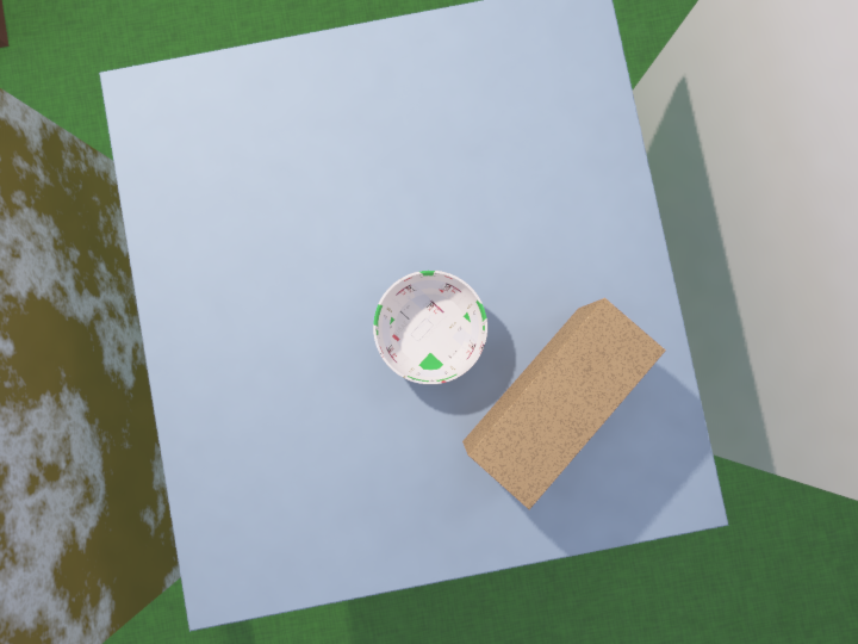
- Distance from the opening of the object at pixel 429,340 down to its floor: 4.8 centimetres
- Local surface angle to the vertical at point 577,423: 90 degrees
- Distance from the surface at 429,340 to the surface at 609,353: 23.1 centimetres
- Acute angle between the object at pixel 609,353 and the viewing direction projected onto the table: 45 degrees
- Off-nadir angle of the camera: 4 degrees
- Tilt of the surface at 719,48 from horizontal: 90 degrees
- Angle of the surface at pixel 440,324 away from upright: 90 degrees
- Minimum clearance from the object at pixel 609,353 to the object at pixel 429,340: 5.7 centimetres
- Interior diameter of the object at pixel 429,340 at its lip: 13.3 centimetres
